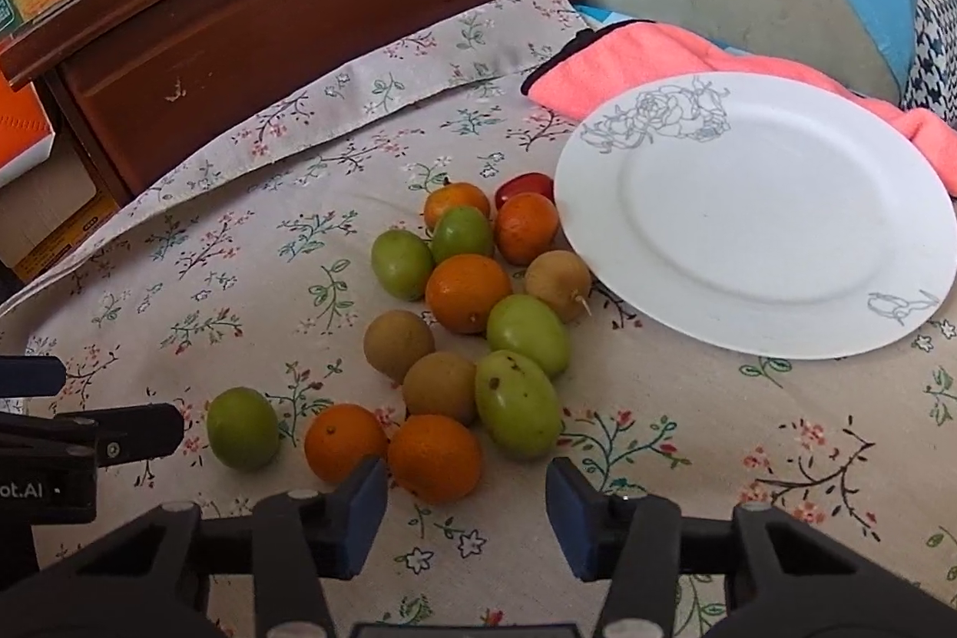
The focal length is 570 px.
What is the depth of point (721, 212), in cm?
24.5
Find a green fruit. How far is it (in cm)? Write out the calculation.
Location: (516, 398)
Opposite edges: (484, 423), (551, 384)
Size in the image = sqrt((551 - 484)^2 + (423 - 384)^2) = 78 px
Real size: about 2.5 cm
Distance = focal length * real size / size in the image = 570 * 2.5 / 78 = 18.3 cm
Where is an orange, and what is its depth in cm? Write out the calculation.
Location: (435, 461)
Opposite edges: (397, 432), (475, 486)
Size in the image = sqrt((475 - 397)^2 + (486 - 432)^2) = 95 px
Real size: about 3.1 cm
Distance = focal length * real size / size in the image = 570 * 3.1 / 95 = 18.6 cm
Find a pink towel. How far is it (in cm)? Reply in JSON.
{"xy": [601, 65], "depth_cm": 32.8}
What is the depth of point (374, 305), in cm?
26.2
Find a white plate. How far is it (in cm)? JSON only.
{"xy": [759, 214], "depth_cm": 23.9}
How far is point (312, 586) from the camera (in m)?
0.066
